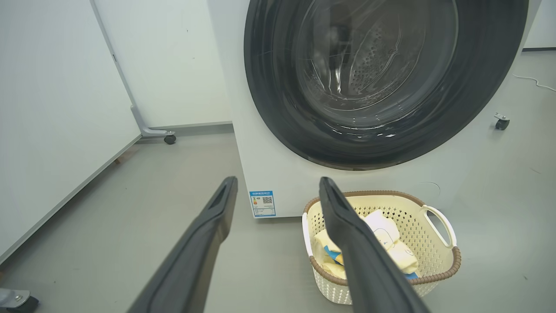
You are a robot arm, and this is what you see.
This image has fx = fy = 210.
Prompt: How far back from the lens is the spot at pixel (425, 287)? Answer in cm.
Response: 38 cm

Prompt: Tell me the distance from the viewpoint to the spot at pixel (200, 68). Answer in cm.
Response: 106 cm

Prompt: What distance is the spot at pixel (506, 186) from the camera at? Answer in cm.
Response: 69 cm

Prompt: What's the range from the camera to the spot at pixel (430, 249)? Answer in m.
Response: 0.45 m

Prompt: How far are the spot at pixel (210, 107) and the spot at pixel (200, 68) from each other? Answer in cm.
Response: 21 cm

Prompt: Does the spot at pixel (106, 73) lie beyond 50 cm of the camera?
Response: Yes

